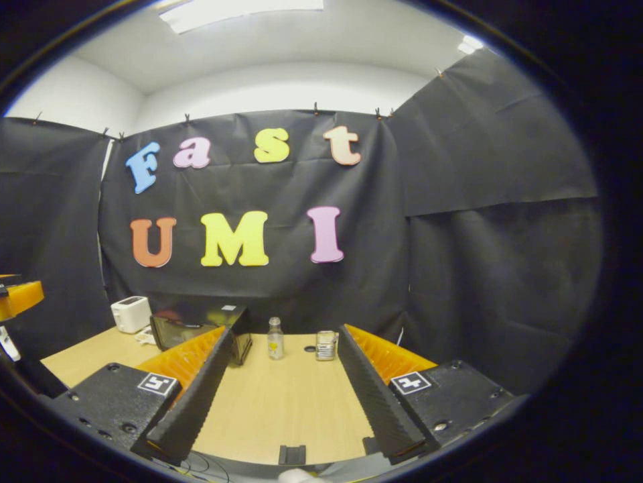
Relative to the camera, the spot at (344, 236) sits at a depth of 39.6 inches.
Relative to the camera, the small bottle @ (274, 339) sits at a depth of 25.4 inches.
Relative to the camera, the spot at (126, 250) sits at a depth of 30.6 inches.
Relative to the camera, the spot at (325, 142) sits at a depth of 41.0 inches.
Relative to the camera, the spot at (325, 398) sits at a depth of 17.3 inches.
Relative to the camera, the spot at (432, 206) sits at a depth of 33.5 inches.
